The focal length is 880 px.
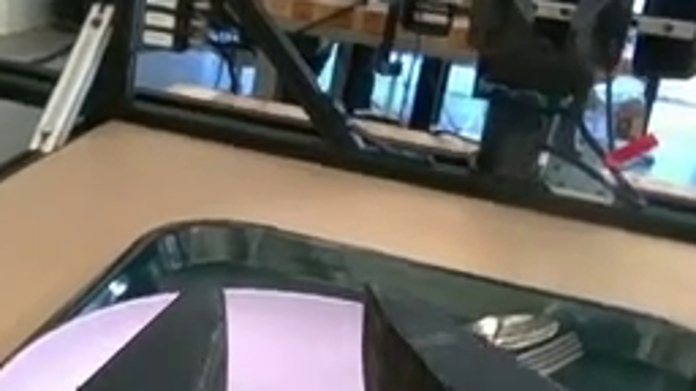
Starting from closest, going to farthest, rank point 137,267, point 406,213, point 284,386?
point 284,386 < point 137,267 < point 406,213

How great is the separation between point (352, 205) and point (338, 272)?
0.15 meters

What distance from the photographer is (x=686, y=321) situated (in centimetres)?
60.9

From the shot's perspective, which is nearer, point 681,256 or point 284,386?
point 284,386

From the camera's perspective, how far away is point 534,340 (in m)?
0.51

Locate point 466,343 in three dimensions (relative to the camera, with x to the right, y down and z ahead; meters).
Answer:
(0.011, 0.015, 0.090)

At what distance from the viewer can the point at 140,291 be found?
49.8cm

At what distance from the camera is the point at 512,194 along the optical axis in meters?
0.76

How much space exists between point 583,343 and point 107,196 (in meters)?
0.34

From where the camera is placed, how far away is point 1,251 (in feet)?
1.72

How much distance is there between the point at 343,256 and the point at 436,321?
0.47 metres

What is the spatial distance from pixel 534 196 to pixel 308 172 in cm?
18.9

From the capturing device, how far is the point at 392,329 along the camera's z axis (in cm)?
9.6

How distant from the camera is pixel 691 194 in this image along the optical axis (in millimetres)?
834

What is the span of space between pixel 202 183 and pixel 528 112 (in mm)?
271

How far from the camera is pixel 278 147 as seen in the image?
2.610ft

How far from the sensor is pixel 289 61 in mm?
773

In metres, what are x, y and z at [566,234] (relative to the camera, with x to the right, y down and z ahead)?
(0.170, 0.031, 0.726)

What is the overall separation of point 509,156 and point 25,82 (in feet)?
1.50

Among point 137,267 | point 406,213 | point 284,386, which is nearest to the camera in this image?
point 284,386

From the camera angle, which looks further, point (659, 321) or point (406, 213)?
point (406, 213)

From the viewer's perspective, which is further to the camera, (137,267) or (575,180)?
(575,180)

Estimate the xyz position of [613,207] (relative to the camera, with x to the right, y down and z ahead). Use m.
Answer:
(0.214, 0.010, 0.760)
